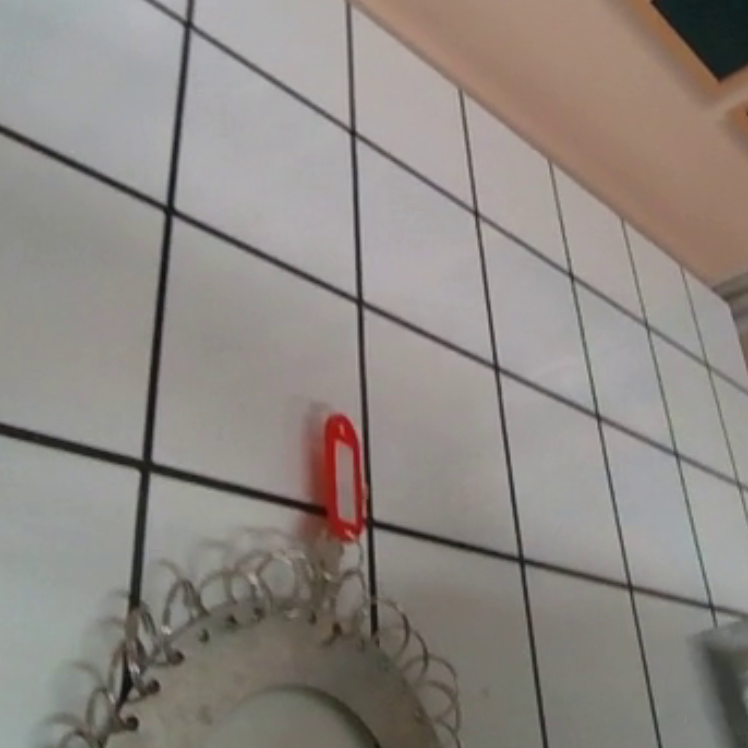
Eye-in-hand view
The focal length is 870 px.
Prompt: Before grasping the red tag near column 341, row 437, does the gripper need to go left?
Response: Yes.

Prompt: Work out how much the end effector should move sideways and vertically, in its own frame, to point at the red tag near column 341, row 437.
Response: Left: 1.0 in, down: 4.8 in.

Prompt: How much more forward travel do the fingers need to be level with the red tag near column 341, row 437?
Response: Roughly 8.4 in.

